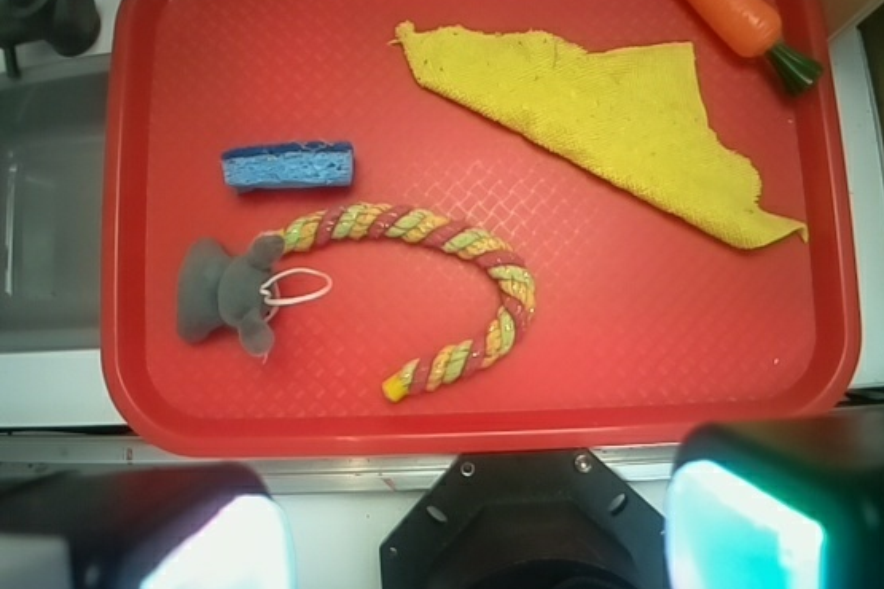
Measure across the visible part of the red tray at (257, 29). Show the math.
Real size ≈ 40.2 cm
Edge pixels: (106, 195), (843, 177)
Apparent size = sqrt((843 - 106)^2 + (195 - 177)^2) = 737 px
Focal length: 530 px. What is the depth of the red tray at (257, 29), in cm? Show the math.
Distance from the camera = focal length * real size / apparent size = 530 * 40.2 / 737 = 28.9 cm
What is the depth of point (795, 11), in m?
0.30
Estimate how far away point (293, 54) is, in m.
0.29
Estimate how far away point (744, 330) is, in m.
0.28
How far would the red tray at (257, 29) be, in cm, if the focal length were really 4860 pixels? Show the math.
Distance from the camera = focal length * real size / apparent size = 4860 * 40.2 / 737 = 265.1 cm
